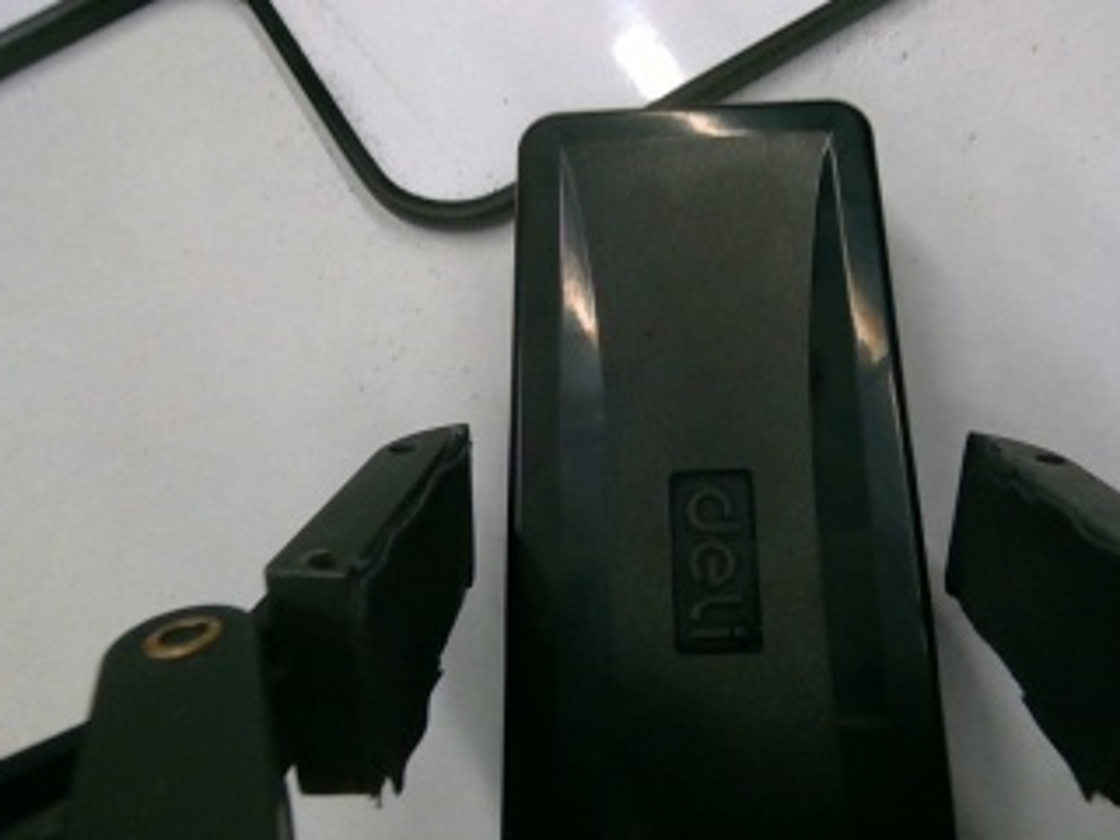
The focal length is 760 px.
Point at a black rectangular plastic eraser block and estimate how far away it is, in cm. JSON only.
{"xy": [726, 708], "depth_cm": 8.3}
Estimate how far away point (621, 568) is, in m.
0.09
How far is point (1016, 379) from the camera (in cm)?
12.0
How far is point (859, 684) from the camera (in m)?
0.08
